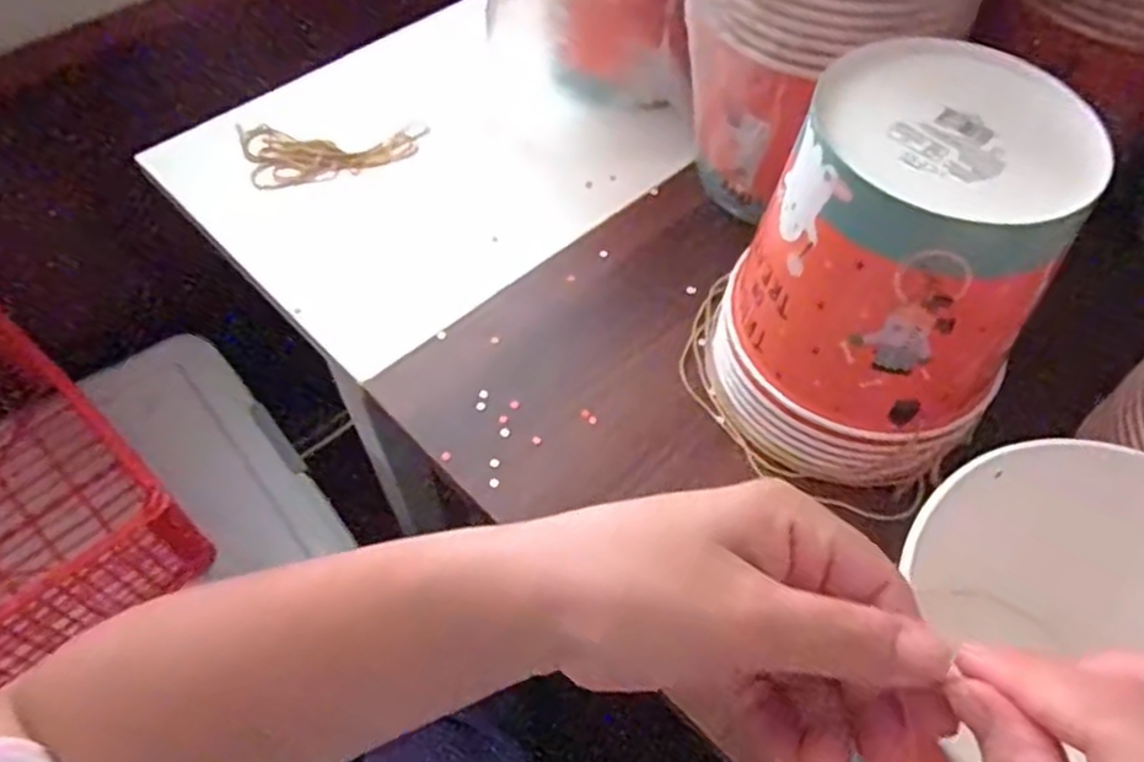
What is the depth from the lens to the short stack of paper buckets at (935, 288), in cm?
41.6
